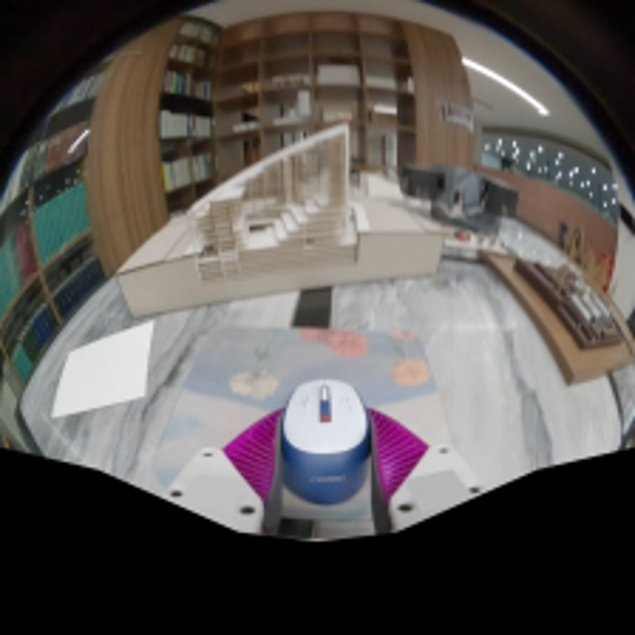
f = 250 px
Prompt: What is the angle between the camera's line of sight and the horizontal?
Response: about 37 degrees

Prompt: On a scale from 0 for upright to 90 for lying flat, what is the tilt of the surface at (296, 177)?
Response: about 13 degrees

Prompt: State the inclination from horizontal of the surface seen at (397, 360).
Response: about 1 degree

